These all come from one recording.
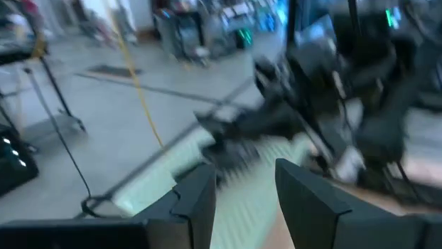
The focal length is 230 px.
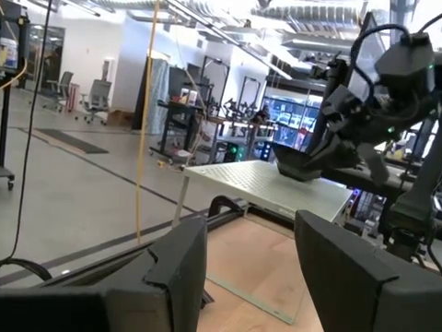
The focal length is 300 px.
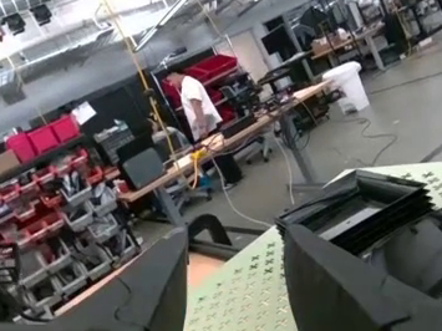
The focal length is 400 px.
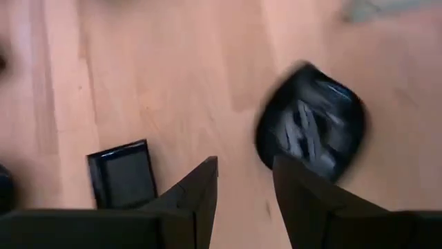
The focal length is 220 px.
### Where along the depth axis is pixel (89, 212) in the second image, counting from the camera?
2.46 m

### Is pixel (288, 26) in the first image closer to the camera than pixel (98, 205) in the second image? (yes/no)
Yes

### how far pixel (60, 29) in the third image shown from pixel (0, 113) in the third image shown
1.18 m

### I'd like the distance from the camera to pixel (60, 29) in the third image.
4.27 m

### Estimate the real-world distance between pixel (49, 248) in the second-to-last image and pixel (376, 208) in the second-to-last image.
2.27 m

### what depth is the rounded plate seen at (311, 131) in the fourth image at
0.19 m

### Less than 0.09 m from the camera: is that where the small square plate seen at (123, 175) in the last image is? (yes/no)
No

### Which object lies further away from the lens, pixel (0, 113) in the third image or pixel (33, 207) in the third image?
Pixel (0, 113) in the third image

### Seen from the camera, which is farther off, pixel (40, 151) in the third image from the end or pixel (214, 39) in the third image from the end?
Pixel (214, 39) in the third image from the end

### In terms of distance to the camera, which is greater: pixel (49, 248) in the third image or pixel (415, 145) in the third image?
Pixel (415, 145) in the third image

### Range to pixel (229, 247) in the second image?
0.58 m

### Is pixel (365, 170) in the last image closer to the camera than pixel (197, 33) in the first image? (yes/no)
Yes

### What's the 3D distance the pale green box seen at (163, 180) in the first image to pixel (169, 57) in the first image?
4.84 m

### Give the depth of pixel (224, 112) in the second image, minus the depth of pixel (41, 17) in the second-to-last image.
0.89 m

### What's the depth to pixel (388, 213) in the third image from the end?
0.68 m

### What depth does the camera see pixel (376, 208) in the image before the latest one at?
0.23 m

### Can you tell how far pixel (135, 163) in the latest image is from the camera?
0.21 m

